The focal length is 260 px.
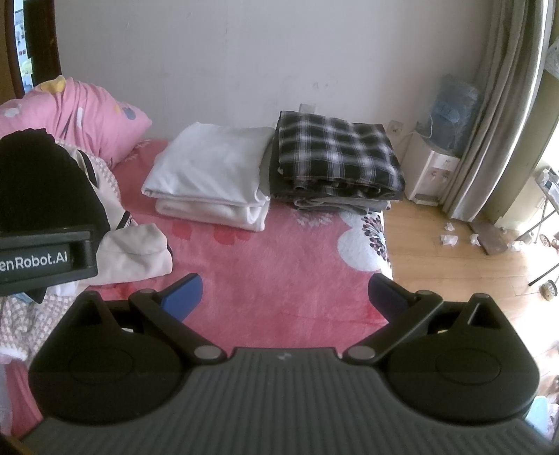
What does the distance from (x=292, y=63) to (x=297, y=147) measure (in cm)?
102.5

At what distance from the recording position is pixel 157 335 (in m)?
0.065

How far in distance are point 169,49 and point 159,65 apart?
0.397ft

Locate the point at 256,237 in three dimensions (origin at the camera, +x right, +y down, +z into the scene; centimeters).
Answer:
(-5.1, 3.1, 47.9)

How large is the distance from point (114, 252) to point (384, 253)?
1.576 feet

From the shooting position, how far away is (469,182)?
1.156 meters

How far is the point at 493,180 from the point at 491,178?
17 millimetres

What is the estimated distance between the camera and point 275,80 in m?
1.277

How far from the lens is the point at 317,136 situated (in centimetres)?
48.8

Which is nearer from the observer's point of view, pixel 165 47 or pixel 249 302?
pixel 249 302

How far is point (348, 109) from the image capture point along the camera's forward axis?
53.93 inches

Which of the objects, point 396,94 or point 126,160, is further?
point 396,94

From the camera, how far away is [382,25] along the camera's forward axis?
99.1 cm

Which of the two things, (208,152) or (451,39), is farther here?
(451,39)

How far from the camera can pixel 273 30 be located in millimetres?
1077

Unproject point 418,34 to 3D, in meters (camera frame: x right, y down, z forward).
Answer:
(0.710, -0.978, 0.984)

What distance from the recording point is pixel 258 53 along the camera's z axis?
3.847 ft

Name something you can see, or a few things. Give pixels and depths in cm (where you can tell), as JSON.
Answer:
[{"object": "pink flowered blanket", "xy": [279, 252], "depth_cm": 46.0}, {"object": "water dispenser", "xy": [433, 174]}]
